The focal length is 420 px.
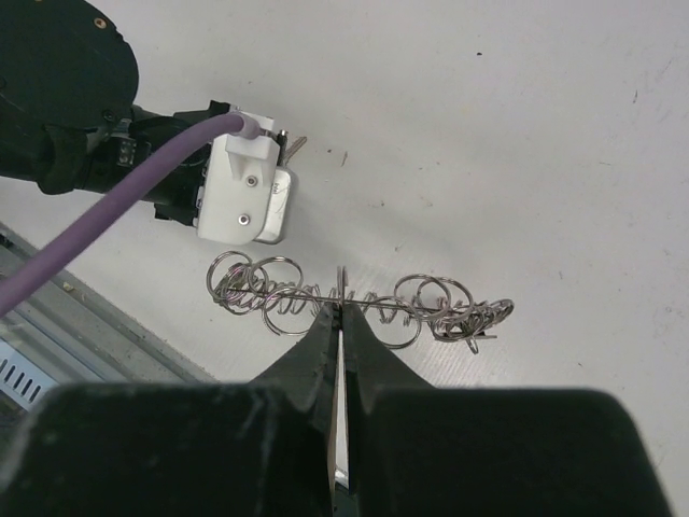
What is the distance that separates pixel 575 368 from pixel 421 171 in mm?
212

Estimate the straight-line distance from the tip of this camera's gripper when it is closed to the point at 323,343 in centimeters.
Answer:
4.7

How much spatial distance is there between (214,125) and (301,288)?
0.730 feet

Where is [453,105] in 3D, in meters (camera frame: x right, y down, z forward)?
(0.100, -0.145, 0.386)

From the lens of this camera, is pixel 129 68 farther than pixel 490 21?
No

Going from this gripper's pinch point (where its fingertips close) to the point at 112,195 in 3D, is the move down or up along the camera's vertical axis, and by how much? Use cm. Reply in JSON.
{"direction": "up", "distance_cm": 3.7}

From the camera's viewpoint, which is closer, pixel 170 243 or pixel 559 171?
pixel 559 171

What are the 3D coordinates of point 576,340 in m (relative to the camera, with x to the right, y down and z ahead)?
(0.191, 0.066, 0.345)

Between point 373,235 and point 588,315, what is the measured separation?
193mm

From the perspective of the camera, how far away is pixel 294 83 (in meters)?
0.408

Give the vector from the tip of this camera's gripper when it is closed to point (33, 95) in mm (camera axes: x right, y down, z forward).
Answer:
(-119, -82, 11)

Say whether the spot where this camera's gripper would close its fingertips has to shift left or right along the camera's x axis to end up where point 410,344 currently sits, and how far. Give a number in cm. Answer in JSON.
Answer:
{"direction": "right", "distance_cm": 5.7}

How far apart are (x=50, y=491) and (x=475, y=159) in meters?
0.389

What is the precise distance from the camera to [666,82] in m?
0.367

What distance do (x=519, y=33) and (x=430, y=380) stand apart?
329 mm

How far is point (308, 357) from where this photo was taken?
9.4 cm

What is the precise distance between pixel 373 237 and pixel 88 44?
9.96 inches

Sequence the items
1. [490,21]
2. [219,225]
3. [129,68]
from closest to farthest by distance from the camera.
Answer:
[129,68], [219,225], [490,21]

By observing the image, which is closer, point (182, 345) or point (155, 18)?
point (182, 345)

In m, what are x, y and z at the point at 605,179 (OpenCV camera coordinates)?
(0.226, -0.071, 0.361)

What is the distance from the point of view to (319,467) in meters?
0.059

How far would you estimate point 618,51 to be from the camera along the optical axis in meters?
0.376

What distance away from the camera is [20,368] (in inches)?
15.81

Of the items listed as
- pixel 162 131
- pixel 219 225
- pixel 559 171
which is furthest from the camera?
pixel 559 171

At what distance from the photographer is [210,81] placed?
1.373 feet

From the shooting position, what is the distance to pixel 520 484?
30mm

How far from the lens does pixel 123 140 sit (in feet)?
0.768
